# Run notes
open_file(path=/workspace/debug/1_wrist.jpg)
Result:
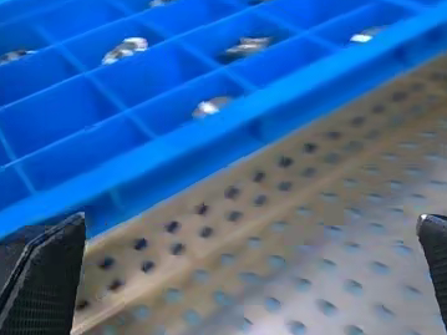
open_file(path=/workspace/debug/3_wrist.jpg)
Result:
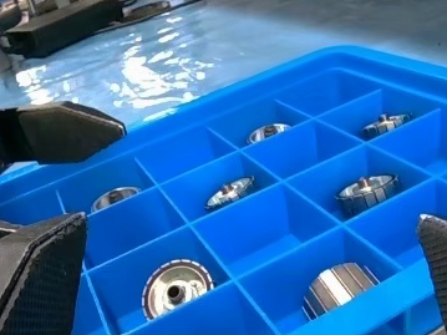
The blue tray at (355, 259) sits 0.212 meters from the camera.
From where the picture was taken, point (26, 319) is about 0.069 meters away.
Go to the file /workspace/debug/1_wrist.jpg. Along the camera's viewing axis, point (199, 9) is 0.339 meters out.
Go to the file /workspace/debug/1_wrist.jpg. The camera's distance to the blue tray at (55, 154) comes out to 0.222 meters.
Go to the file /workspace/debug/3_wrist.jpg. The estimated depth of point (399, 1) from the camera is 0.625 meters.
